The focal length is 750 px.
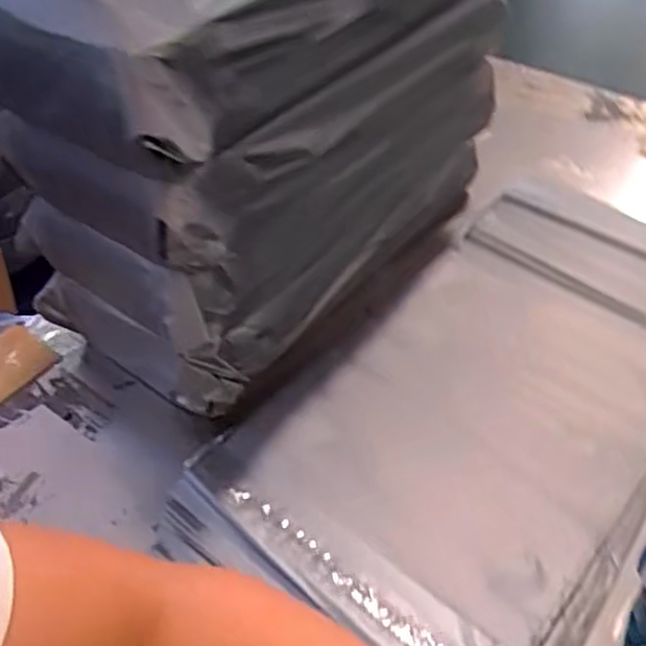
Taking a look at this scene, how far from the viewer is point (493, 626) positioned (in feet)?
2.09

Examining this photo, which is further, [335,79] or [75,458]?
[75,458]

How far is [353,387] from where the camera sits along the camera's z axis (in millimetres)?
807

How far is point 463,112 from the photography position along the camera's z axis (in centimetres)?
95.4

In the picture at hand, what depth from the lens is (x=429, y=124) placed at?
2.990 feet

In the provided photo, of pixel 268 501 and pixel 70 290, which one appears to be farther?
pixel 70 290

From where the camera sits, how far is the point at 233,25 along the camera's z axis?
56.2 cm

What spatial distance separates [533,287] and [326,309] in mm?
271

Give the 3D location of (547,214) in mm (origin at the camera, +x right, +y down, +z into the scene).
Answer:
(310, -150, 1010)

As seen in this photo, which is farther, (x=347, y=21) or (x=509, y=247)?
(x=509, y=247)

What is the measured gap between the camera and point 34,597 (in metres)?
0.32

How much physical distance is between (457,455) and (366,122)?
349 mm

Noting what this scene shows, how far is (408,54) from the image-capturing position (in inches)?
30.95

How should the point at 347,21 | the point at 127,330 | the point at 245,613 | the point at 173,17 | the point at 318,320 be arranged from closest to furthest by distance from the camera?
the point at 245,613 < the point at 173,17 < the point at 347,21 < the point at 127,330 < the point at 318,320

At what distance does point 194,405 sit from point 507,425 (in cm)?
32.5

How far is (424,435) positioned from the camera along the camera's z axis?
757 millimetres

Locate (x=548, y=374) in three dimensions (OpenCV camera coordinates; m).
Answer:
(0.255, 0.058, 0.829)

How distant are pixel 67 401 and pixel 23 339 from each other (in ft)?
0.39

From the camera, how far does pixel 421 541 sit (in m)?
0.69

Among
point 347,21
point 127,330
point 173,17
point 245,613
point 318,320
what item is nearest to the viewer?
point 245,613

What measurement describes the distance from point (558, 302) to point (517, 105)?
1.481 feet

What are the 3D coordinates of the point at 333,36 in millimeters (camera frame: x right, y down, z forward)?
(10, -258, 667)

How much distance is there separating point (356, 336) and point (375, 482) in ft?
0.63
